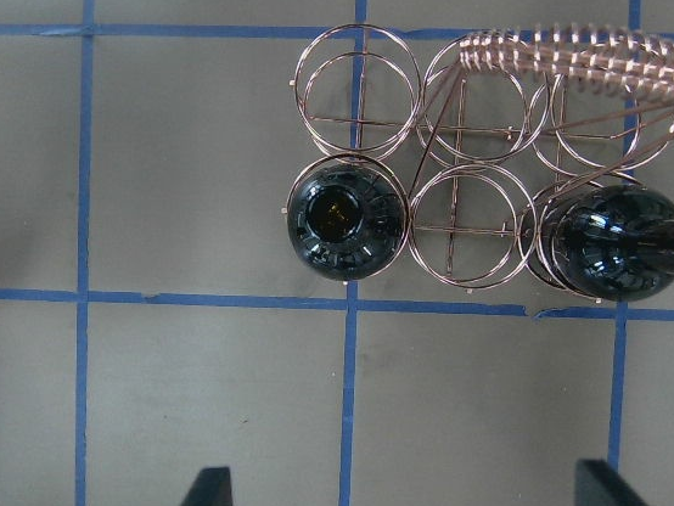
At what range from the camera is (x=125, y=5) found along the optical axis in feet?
1.674

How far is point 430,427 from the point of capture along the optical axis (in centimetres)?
50.0

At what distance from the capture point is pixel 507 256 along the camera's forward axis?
48.6 centimetres

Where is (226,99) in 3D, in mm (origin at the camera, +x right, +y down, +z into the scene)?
(-97, -136, 506)

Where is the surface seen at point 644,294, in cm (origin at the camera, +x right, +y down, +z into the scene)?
(18.2, 2.5, 32.4)

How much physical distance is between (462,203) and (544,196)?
0.071 metres

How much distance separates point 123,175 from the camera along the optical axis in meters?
0.515

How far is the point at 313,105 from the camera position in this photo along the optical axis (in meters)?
0.500

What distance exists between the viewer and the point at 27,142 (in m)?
0.521

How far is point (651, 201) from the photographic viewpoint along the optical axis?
314 mm

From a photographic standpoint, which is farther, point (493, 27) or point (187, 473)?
point (187, 473)

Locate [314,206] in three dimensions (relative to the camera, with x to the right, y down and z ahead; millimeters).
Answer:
(-10, -20, 246)

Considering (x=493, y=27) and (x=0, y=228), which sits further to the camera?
(x=0, y=228)

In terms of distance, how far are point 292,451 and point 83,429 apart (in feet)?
0.638

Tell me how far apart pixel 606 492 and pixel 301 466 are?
0.422 metres

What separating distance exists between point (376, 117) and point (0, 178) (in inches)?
13.58

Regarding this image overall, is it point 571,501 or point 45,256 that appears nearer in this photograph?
point 571,501

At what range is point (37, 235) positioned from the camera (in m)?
0.523

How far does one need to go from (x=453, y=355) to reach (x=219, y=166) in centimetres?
26.9

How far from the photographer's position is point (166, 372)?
517 mm

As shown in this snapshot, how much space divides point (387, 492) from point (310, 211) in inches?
13.96
